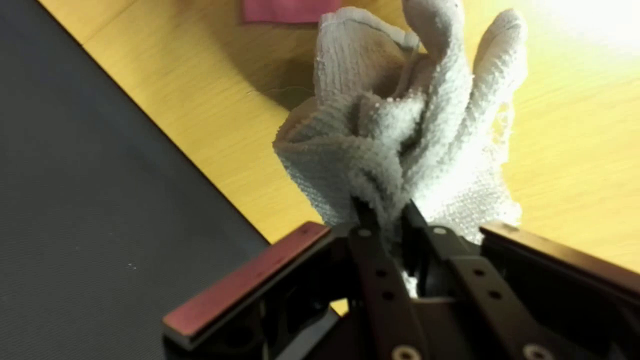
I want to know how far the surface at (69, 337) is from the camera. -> 12.3 inches
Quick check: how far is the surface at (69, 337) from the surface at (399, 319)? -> 13.6 inches
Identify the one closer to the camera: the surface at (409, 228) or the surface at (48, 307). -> the surface at (409, 228)
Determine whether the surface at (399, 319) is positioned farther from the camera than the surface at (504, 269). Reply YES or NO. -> NO
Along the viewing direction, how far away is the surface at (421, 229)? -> 5.0 inches
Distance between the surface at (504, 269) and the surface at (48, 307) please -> 13.9 inches
